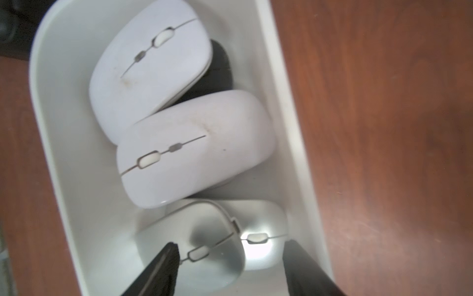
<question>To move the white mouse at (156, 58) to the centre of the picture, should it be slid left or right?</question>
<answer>Right.</answer>
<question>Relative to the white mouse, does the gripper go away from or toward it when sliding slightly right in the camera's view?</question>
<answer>Away from.</answer>
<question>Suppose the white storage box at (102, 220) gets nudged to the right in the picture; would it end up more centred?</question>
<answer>Yes.</answer>
